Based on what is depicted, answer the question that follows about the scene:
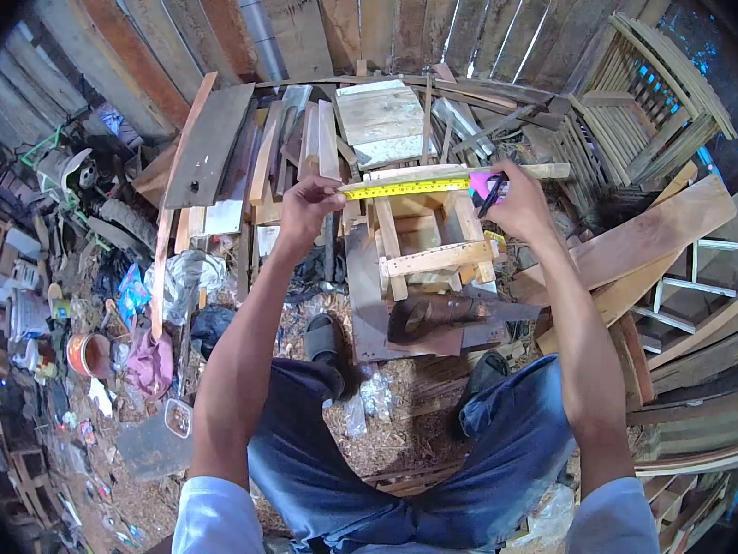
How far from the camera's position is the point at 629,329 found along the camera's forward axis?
54.0 centimetres

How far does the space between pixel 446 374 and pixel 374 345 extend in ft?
0.97

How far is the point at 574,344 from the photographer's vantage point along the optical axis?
23.7 centimetres

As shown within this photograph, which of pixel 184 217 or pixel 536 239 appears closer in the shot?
pixel 536 239

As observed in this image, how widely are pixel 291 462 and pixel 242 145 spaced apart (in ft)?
2.50

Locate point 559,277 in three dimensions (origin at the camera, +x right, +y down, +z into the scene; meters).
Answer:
(0.203, 0.001, 0.253)

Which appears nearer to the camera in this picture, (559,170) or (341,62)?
(559,170)

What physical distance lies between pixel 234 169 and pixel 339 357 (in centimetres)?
58.7

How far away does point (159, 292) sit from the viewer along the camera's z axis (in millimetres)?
750

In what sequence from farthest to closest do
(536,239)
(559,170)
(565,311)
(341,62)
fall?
(341,62) > (559,170) > (536,239) > (565,311)

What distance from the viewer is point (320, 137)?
754 millimetres

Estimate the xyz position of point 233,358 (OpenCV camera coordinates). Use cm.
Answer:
(-14.2, 8.5, 26.6)

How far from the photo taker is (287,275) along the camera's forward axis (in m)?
0.35

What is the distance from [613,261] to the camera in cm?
61.2

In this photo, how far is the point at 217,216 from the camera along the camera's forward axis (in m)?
0.70

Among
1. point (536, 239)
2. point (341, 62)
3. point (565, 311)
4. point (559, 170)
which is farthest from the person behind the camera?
point (341, 62)

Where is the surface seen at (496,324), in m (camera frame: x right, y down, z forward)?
(0.271, 0.101, 0.554)

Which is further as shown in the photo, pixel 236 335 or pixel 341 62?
pixel 341 62

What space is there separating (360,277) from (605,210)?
3.463 ft

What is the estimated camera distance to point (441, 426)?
70.1cm

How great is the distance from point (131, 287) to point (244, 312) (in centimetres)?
102.0

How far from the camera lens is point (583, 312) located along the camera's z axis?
0.23 metres

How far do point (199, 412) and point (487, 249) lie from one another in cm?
42.1
